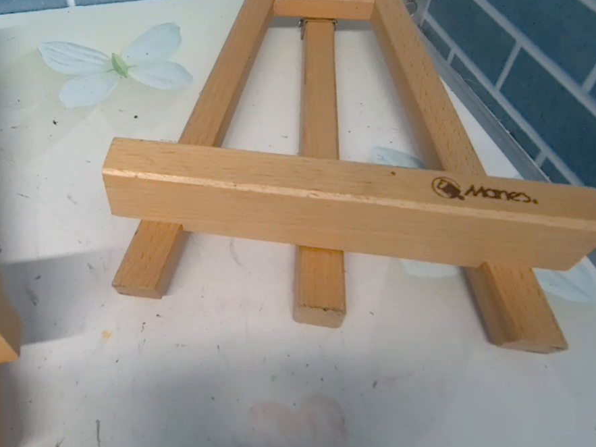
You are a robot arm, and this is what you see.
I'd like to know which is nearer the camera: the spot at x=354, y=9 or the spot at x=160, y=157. the spot at x=160, y=157
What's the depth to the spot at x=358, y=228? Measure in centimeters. Depth: 20 cm.
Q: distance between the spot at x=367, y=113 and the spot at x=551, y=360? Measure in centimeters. Estimated: 16 cm.
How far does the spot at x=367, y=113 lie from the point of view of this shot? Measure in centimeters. About 30 cm from the camera.
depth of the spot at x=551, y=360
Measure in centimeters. Estimated at 21 cm.
